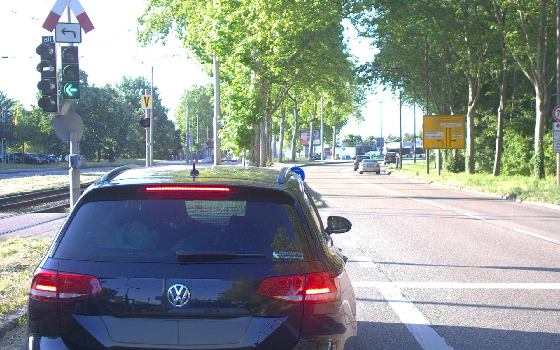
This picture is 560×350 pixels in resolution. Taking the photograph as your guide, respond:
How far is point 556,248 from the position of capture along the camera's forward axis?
56.3 ft

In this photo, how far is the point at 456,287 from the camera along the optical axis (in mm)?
11732

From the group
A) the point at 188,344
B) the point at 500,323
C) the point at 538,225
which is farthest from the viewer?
the point at 538,225

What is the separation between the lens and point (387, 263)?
1431cm

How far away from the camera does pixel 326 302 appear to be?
4.92 m

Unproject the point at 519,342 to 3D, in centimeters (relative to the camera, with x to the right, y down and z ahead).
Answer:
(203, 142, 838)

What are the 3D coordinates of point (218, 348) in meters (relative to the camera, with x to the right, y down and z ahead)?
(-0.28, 0.83, 4.75)

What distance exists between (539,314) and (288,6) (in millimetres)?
32865

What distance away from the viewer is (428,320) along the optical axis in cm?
932

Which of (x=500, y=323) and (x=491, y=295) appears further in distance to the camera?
(x=491, y=295)

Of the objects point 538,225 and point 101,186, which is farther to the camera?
point 538,225

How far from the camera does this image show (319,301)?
492cm

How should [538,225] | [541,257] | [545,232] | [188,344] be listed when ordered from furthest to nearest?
[538,225] > [545,232] > [541,257] > [188,344]

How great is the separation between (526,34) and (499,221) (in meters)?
32.6

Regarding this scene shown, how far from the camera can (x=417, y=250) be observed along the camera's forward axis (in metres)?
16.2

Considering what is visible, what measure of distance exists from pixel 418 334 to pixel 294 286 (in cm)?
409

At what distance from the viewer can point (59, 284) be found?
196 inches

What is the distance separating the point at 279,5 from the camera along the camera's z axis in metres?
34.0

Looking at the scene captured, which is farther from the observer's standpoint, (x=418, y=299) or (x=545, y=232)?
(x=545, y=232)

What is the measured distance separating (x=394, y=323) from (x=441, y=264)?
5.15m

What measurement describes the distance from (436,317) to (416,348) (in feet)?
5.34

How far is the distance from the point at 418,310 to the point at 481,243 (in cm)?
825

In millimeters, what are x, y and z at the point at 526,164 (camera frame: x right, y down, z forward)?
(18303, -531, 73520)
